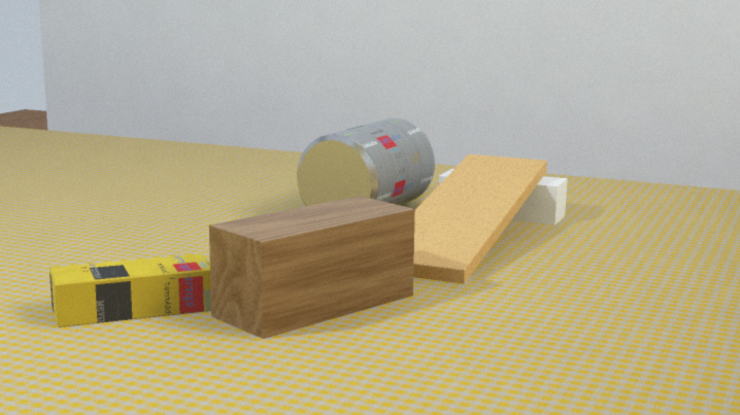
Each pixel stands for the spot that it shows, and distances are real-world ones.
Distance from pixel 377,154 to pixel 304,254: 23.7 cm
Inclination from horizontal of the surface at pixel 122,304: 90 degrees
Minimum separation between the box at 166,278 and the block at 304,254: 0.7 cm
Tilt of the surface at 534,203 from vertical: 0 degrees
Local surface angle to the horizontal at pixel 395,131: 28 degrees
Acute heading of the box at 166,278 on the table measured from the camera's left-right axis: 22 degrees
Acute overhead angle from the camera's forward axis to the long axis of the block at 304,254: 46 degrees
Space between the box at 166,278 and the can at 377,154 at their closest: 18.8 cm
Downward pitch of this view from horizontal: 13 degrees
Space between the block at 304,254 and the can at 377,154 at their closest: 12.0 cm
